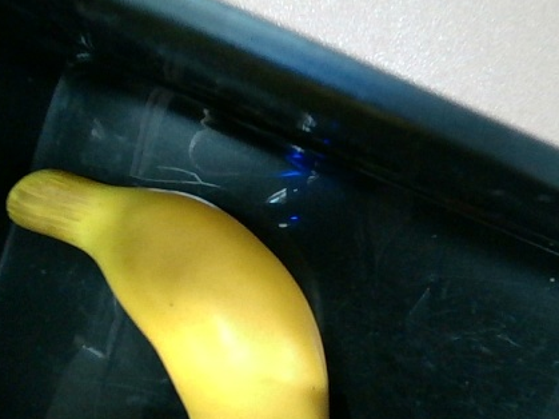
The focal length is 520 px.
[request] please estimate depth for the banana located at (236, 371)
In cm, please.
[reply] about 11.6 cm
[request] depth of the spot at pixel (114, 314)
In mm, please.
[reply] about 158 mm
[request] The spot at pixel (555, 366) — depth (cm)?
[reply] about 15.1 cm
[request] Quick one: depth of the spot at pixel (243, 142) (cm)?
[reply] about 15.0 cm
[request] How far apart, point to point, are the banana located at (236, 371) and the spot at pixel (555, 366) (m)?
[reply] about 0.101 m
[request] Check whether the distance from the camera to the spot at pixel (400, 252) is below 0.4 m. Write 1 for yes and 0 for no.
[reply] 1
